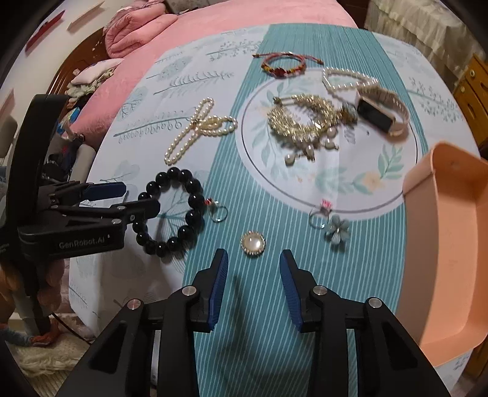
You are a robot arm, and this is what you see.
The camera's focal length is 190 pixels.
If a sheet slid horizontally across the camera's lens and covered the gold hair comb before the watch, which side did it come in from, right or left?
left

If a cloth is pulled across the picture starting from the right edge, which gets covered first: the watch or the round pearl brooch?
the watch

